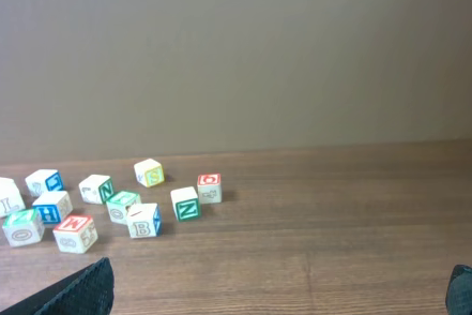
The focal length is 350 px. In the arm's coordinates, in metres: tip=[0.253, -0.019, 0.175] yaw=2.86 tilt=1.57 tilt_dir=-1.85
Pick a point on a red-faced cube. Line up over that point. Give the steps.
Red-faced cube: at (75, 234)
Going straight down, the gripper lands: below the image
Offset right in the image ~ -0.230 m
Offset up in the image ~ 0.234 m
Image right, in the arm's axes = (cos(yaw), sin(yaw)) = (cos(2.86), sin(2.86)) = (-0.961, 0.278)
Image up, in the arm's axes = (-sin(yaw), cos(yaw)) = (-0.278, -0.961)
Move = offset right * image right + offset up * image up = -0.230 * (-0.961, 0.278) + 0.234 * (-0.278, -0.961) = (0.156, -0.289) m
New position = tip + move = (0.253, -0.019) + (0.156, -0.289) = (0.409, -0.308) m
Distance to move = sqrt(0.156**2 + (-0.289)**2) = 0.328 m
Lined up already (within 0.02 m)? 0.328 >= 0.02, so no
